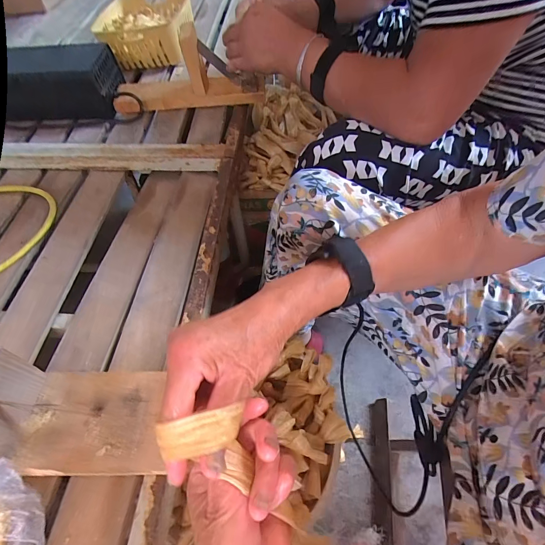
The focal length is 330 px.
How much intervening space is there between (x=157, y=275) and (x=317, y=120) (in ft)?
1.733

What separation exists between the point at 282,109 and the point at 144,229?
18.33 inches

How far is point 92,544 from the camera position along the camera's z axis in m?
0.264

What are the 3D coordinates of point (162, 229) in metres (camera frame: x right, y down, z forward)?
(-0.154, -0.060, 0.456)

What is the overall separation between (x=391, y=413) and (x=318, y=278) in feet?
1.640

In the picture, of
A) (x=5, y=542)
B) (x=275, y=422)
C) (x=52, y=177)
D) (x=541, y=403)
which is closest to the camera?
(x=541, y=403)

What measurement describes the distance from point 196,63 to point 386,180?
0.382 m

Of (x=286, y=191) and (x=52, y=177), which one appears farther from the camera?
(x=52, y=177)

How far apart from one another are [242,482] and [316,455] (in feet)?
0.604

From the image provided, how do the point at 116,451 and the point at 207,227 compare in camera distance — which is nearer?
the point at 116,451

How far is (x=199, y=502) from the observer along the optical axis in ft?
0.683

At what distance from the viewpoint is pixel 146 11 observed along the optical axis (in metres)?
0.690

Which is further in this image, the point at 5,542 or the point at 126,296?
the point at 126,296

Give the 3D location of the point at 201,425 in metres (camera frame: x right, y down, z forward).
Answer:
(-0.042, 0.091, 0.193)

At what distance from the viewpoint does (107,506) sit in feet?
0.906

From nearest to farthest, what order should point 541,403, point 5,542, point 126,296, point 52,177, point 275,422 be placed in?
point 541,403 < point 5,542 < point 275,422 < point 126,296 < point 52,177

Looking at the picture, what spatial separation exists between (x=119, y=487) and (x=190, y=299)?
189 mm

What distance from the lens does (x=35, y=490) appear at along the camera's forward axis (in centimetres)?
27.3

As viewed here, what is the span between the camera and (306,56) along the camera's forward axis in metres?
0.437

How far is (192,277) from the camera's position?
1.334 feet

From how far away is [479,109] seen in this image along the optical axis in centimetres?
47.1

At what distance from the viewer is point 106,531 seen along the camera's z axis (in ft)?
0.881

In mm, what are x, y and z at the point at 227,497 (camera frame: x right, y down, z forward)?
(-27, 134, 195)
